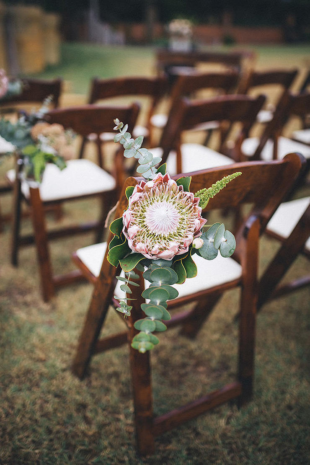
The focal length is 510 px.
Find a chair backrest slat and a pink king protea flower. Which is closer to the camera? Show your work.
Chair backrest slat: at (209, 113), depth ≈ 166.7 cm
Pink king protea flower: at (161, 218), depth ≈ 95.9 cm
Comparison: 95.9 < 166.7
Closer: pink king protea flower
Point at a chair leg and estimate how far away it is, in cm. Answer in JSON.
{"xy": [247, 313], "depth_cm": 135.4}
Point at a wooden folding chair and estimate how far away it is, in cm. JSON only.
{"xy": [195, 288], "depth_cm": 125.6}
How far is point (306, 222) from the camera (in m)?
1.372
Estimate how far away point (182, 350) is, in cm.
165.1
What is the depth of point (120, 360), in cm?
160.1
